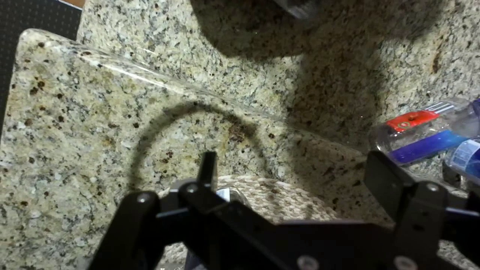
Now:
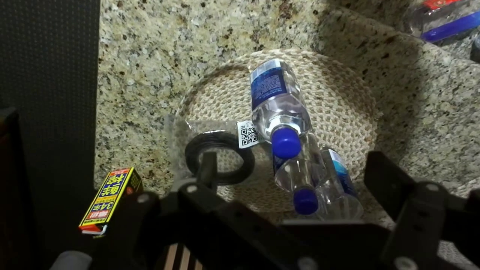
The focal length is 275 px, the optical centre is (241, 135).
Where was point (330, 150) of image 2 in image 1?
out of view
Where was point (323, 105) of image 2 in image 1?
hidden
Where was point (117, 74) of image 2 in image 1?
[18, 204]
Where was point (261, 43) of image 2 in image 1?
hidden
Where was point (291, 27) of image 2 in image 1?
[244, 151]
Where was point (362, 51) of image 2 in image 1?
[329, 178]
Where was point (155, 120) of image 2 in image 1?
[67, 263]
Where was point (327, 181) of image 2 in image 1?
out of view
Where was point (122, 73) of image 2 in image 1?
[24, 203]
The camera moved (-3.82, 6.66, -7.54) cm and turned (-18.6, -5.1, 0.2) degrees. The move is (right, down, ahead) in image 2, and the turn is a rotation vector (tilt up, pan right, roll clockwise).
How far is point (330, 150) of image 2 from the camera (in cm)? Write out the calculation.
In image 1: out of view, so can't triangulate
Depth by eye ≈ 50.2 cm
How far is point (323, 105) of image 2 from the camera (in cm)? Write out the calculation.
In image 1: hidden, so can't triangulate
Depth by eye ≈ 45.6 cm
